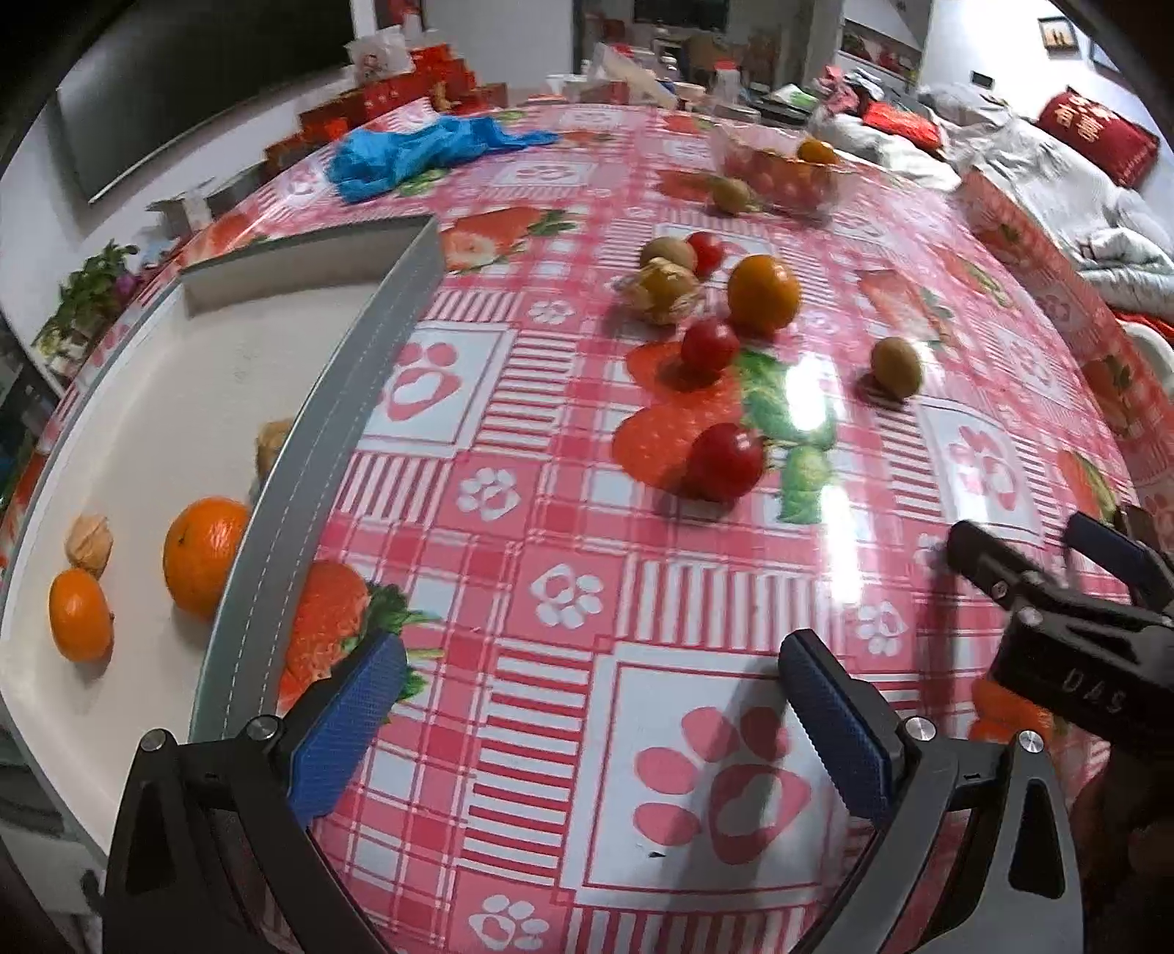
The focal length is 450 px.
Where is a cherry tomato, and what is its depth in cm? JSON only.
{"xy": [727, 455], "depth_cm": 12.4}
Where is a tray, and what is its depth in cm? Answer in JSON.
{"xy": [234, 346], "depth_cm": 17.9}
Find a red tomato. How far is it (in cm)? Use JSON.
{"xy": [711, 346], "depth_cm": 15.4}
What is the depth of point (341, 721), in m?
0.073
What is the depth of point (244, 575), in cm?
8.9
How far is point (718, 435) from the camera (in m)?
0.126
